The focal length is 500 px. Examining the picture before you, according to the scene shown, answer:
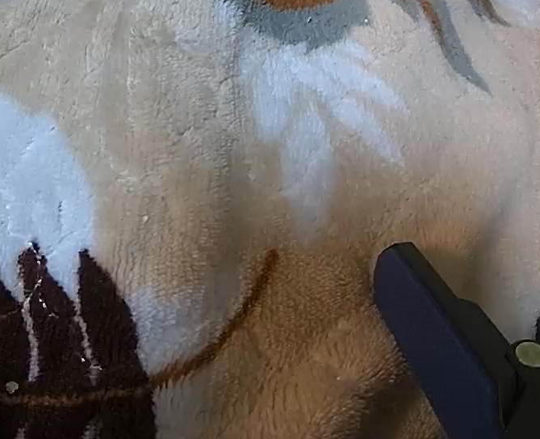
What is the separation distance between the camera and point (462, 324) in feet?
0.282

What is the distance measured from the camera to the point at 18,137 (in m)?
0.109

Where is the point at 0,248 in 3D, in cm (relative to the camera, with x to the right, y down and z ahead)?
(-5.8, 0.9, 9.9)

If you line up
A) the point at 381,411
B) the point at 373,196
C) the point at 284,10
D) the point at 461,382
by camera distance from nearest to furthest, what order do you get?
the point at 461,382
the point at 381,411
the point at 373,196
the point at 284,10

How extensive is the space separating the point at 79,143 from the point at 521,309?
0.401ft

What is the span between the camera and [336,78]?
14.2 cm

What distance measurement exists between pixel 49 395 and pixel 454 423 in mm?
75

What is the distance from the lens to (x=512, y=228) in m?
0.132

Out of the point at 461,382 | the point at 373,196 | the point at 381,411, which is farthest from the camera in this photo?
the point at 373,196

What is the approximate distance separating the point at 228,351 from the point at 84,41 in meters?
0.089

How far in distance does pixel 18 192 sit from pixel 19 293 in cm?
2.4

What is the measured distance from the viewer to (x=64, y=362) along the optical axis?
92mm

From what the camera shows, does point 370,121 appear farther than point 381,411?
Yes

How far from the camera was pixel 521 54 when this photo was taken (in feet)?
0.565

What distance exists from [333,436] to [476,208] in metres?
0.073

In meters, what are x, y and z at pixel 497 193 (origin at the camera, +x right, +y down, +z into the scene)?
(0.068, -0.004, 0.137)

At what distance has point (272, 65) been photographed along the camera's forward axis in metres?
0.136

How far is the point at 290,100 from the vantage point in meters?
0.133

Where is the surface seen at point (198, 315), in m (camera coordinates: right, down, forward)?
(-0.014, 0.020, 0.103)

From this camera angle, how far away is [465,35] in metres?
0.168

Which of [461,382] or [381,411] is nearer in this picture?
[461,382]

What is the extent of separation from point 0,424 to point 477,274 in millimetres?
115

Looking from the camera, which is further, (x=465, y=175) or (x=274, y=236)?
(x=465, y=175)
